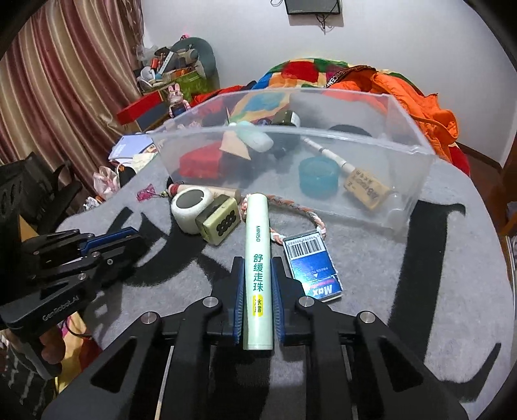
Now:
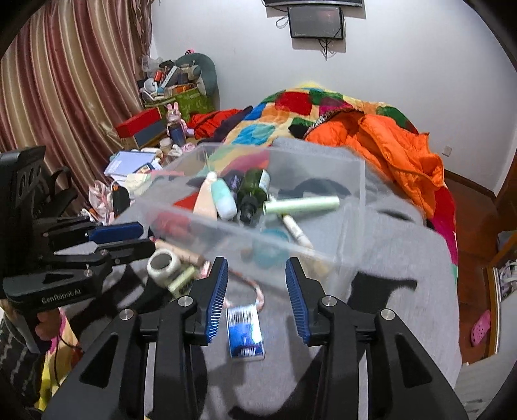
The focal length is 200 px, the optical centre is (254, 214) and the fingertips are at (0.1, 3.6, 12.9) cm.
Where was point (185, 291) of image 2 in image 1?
[224, 228]
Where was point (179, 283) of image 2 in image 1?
[218, 215]
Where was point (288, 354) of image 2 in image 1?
[366, 288]
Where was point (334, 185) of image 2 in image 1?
[360, 130]
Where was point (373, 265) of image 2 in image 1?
[423, 192]
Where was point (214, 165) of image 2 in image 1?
[234, 116]
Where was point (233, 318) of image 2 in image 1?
[294, 250]
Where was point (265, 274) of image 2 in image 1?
[318, 202]
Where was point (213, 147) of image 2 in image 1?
[231, 97]
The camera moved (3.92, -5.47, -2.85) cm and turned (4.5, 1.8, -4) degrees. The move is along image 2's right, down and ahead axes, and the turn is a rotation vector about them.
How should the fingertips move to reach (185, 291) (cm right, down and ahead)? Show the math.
In image 1: (224, 228)
Lens distortion: too large to triangulate
Depth by eye ≈ 18.2 cm
Right of the camera ≈ -6.9 cm
Down from the camera ≈ 7.7 cm
Offset = (right, down, depth) - fingertips = (-6.9, 7.7, 18.2) - (0.1, 3.6, 12.9) = (-7.0, 4.1, 5.3) cm
If I closed now, would that point be between the fingertips? no
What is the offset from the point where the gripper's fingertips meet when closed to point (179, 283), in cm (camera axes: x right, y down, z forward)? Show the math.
In image 1: (218, 215)
Lens distortion: too large to triangulate
Depth by eye ≈ 17.3 cm
Right of the camera ≈ -7.1 cm
Down from the camera ≈ 6.5 cm
Offset = (right, down, depth) - fingertips = (-7.1, 6.5, 17.3) - (0.1, 3.6, 12.9) = (-7.2, 2.9, 4.4) cm
If I closed now, would that point be between the fingertips? no
